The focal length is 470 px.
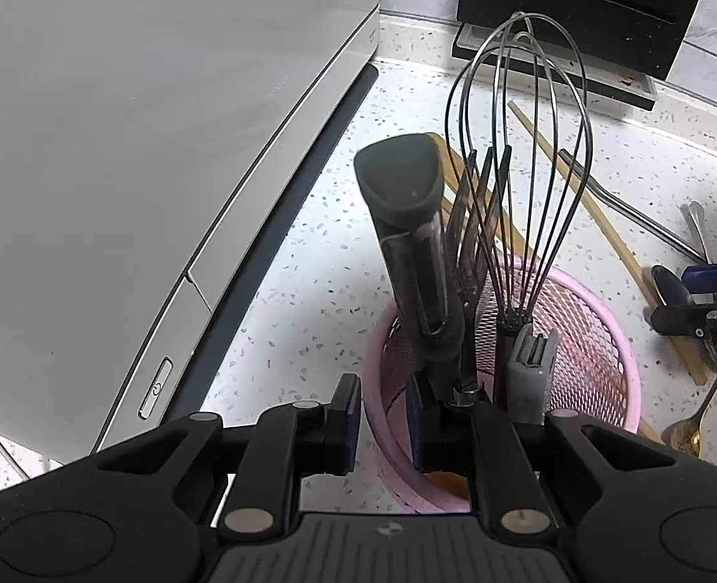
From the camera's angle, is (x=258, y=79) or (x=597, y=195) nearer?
(x=258, y=79)

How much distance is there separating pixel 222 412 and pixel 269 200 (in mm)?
119

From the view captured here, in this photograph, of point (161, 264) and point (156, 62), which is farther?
point (161, 264)

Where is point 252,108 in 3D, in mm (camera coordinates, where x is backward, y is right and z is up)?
(-208, -51, 86)

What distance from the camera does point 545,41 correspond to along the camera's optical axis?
0.29 metres

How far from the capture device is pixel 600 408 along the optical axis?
0.470 feet

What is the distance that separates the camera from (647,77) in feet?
0.95

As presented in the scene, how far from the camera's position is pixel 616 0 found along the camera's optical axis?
0.760 ft

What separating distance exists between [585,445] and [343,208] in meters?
0.24

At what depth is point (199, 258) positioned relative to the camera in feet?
0.67

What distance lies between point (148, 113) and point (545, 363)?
0.15 meters

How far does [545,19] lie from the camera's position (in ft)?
0.87

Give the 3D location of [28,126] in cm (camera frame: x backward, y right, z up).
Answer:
(-9.4, -8.6, 4.1)

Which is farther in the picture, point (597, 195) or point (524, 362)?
point (597, 195)

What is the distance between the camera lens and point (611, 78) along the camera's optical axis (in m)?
0.30

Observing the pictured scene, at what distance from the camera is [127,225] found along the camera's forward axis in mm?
150

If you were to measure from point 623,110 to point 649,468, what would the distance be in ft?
1.23

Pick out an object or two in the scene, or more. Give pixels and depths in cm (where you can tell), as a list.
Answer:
- white appliance (102,103): 11.8 cm
- gold spoon (687,429): 20.8 cm
- pink mesh cup (589,330)
- wire whisk (520,134)
